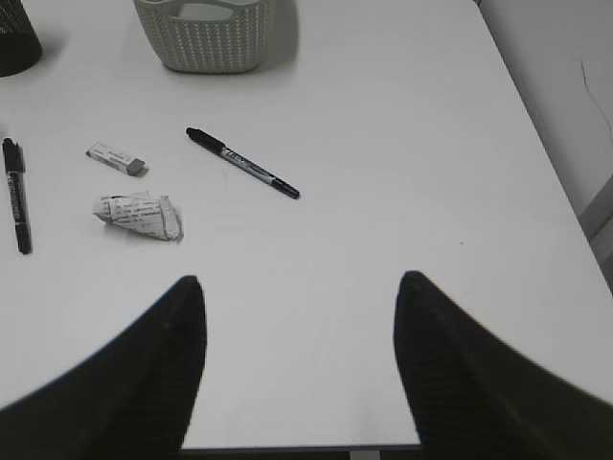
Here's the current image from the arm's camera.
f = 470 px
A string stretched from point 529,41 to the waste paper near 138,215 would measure 48.0 centimeters.
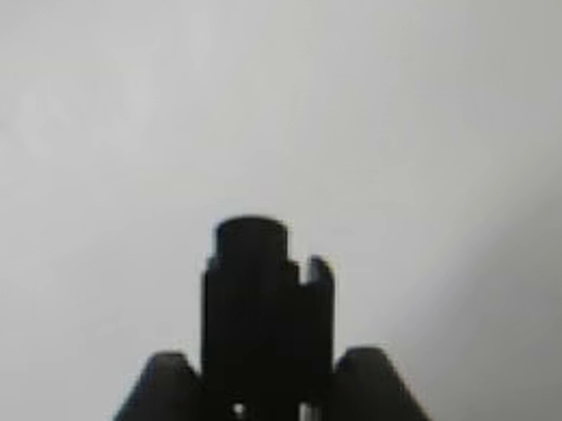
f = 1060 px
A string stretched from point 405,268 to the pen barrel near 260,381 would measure 11.9 centimeters.
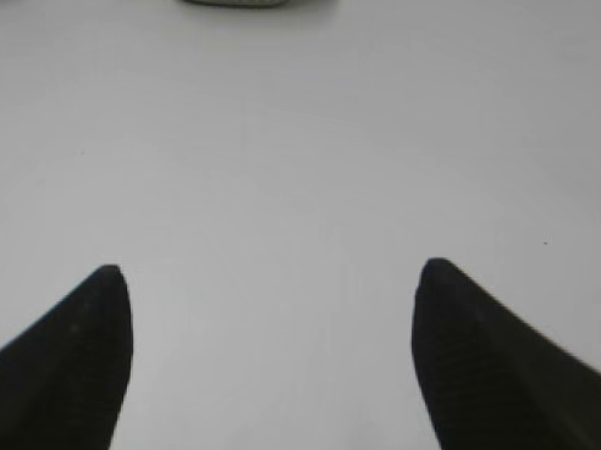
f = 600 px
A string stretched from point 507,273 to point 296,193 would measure 14.6 centimeters.
